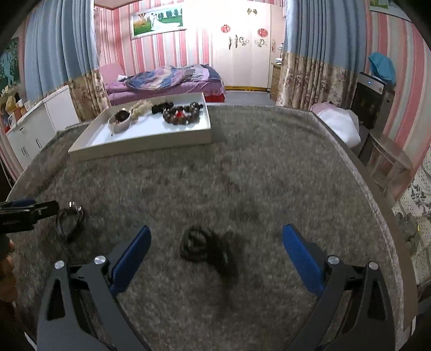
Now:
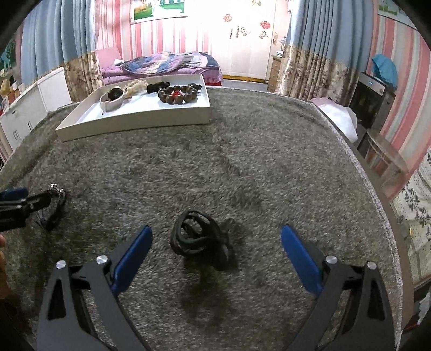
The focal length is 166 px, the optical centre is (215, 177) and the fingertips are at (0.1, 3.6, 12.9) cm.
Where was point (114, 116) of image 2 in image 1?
[123, 140]
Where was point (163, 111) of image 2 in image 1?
[169, 135]
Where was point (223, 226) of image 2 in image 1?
[224, 237]
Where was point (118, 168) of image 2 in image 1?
[130, 188]
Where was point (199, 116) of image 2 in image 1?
[201, 138]
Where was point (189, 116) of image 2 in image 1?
[192, 138]
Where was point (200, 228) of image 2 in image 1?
[204, 239]
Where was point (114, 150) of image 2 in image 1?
[125, 171]
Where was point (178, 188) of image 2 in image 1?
[185, 206]
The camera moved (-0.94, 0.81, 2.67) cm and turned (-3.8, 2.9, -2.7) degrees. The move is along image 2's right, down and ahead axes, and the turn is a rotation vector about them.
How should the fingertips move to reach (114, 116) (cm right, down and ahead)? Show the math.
Same point in image 1: (123, 140)
Lens distortion: too large to triangulate
Depth by eye ≈ 23.3 cm
Right of the camera ≈ -17.5 cm
Down from the camera ≈ -10.4 cm
From the fingertips = (right, down, depth) − fingertips = (-17.5, -10.4, 23.3) − (0.1, 3.6, 12.9) = (-17.6, -14.0, 10.4) cm
Between the fingers? no
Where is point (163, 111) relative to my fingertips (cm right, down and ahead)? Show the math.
Same point in image 1: (169, 135)
Lens distortion: small
Without the rotation = (169, 135) rotated by (3.8, -2.9, 2.7) degrees = (161, 120)
Shift in y = 120 − 111 = 9 px, too small to triangulate
Depth by eye ≈ 24.7 cm
Right of the camera ≈ -8.5 cm
Down from the camera ≈ -10.6 cm
From the fingertips = (right, down, depth) − fingertips = (-8.5, -10.6, 24.7) − (0.1, 3.6, 12.9) = (-8.6, -14.2, 11.8) cm
Between the fingers? no
